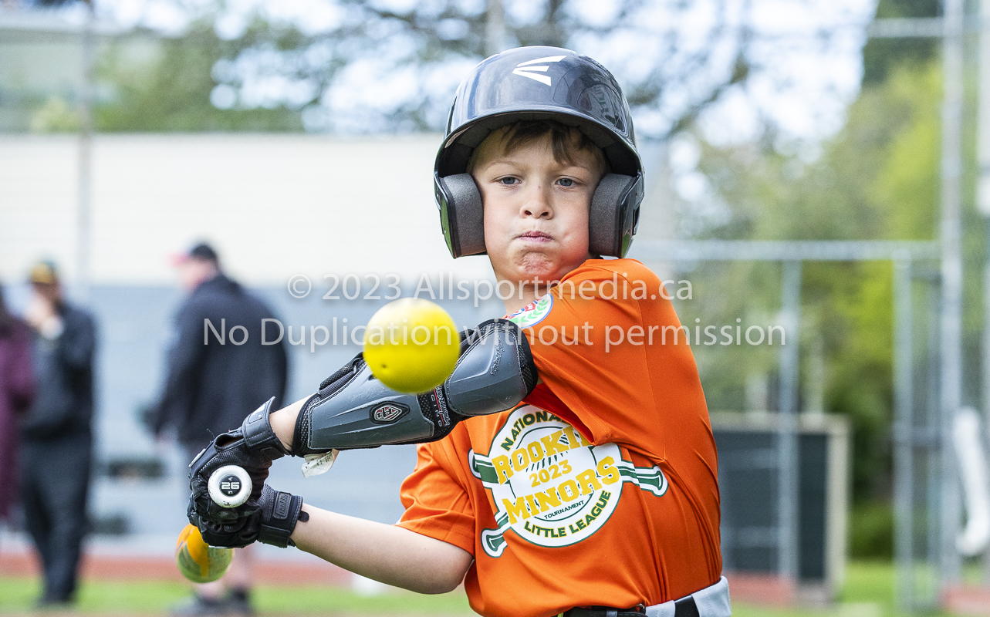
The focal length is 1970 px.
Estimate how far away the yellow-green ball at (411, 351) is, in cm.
318.4
